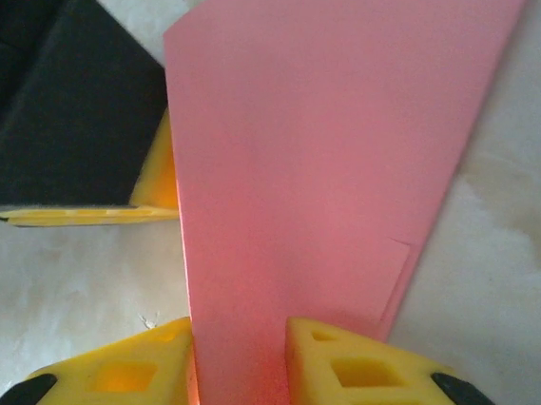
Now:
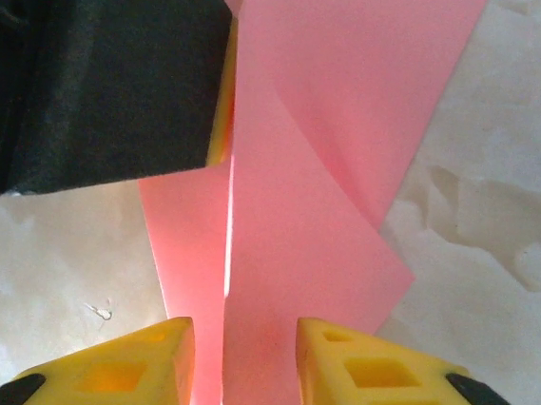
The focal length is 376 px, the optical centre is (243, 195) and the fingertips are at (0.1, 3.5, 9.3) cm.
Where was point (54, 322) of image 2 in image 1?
[110, 327]
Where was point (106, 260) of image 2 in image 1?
[161, 272]
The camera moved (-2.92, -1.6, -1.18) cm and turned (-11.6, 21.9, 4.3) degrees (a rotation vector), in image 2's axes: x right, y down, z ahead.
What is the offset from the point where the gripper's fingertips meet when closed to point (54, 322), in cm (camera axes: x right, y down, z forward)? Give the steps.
Same point in image 1: (110, 327)
Lens distortion: small
Without the rotation = (110, 327) rotated by (11.6, -21.9, -4.3) degrees = (-62, 283)
Disparity in x = -62 - 54 = -116 px
Pixels from centre = -62 - 243 = -305 px
Depth = (focal length · move right - pixels from centre · move ahead) / disparity = (376 · (-2.92) - (-305) · (-1.18)) / (-116) = (-1097.92 - 359.9) / (-116) = -1457.82 / (-116) = 12.6 cm
Right of the camera = (x - centre x) · depth / focal length = (54 - 243) · 12.6 / 376 = -6.3 cm
Down from the camera = (y - centre y) · depth / focal length = (322 - 195) · 12.6 / 376 = 4.3 cm
Offset = (right, down, depth) - fingertips = (-6.3, 4.3, 12.6) - (0.1, 3.5, 9.3) = (-6.4, 0.8, 3.3) cm
If I closed now, would that point be between the fingertips? no
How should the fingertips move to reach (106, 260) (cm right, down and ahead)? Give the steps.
Same point in image 1: (161, 272)
Lens distortion: small
Without the rotation = (161, 272) rotated by (11.6, -21.9, -4.3) degrees = (-4, 213)
Disparity in x = -4 - 106 = -110 px
Pixels from centre = -4 - 243 = -247 px
Depth = (focal length · move right - pixels from centre · move ahead) / disparity = (376 · (-2.92) - (-247) · (-1.18)) / (-110) = (-1097.92 - 291.46) / (-110) = -1389.38 / (-110) = 12.6 cm
Right of the camera = (x - centre x) · depth / focal length = (106 - 243) · 12.6 / 376 = -4.6 cm
Down from the camera = (y - centre y) · depth / focal length = (260 - 195) · 12.6 / 376 = 2.2 cm
Offset = (right, down, depth) - fingertips = (-4.6, 2.2, 12.6) - (0.1, 3.5, 9.3) = (-4.7, -1.3, 3.3) cm
If I closed now, would that point be between the fingertips? no
